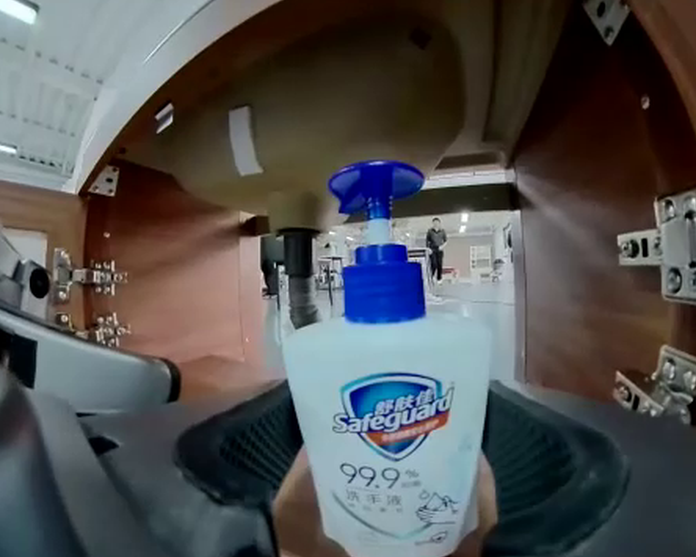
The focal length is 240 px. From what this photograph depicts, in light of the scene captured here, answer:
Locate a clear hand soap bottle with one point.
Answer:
[387,394]

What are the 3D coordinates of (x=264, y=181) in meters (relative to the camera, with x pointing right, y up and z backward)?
(-0.084, 0.092, -0.219)

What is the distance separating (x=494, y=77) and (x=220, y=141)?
26.0 cm

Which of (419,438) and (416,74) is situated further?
(416,74)

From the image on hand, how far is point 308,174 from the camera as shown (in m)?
0.211

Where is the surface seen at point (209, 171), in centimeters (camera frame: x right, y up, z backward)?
(-15.0, 10.9, -22.6)

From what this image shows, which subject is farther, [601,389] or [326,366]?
[601,389]

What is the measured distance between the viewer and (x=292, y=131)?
0.170m

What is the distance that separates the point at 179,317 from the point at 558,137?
0.568m

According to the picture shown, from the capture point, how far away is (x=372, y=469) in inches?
2.55

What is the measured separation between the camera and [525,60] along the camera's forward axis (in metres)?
0.114

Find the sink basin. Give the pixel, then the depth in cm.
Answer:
(350,90), 14.1 cm

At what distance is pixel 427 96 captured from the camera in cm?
15.2

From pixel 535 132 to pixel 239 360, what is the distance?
2.083ft

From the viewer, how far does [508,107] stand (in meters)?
0.182

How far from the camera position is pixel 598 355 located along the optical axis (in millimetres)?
105

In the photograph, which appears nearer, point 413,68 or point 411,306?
point 411,306

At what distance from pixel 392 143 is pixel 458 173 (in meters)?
0.254

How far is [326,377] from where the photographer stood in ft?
0.212
